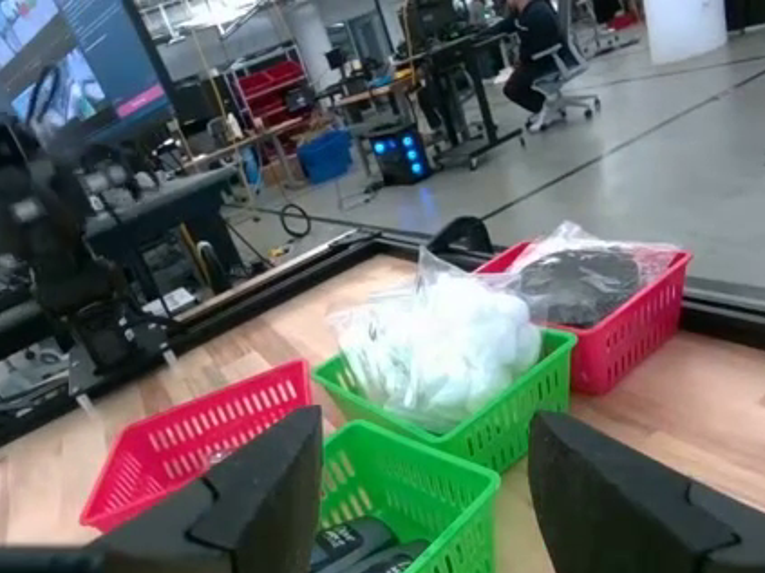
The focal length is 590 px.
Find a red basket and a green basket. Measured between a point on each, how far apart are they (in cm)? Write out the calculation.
Red basket: pixel (165, 445), depth ≈ 44.6 cm
Green basket: pixel (487, 440), depth ≈ 31.8 cm
Gap in the image plane ≈ 22.1 cm
Depth gap = 44.6 − 31.8 = 12.8 cm
Distance = √(gap in the image plane² + depth gap²) = √(22.1² + 12.8²) = 25.5 cm
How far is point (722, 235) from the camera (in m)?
2.46
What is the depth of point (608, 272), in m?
0.40
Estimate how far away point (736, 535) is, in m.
0.06
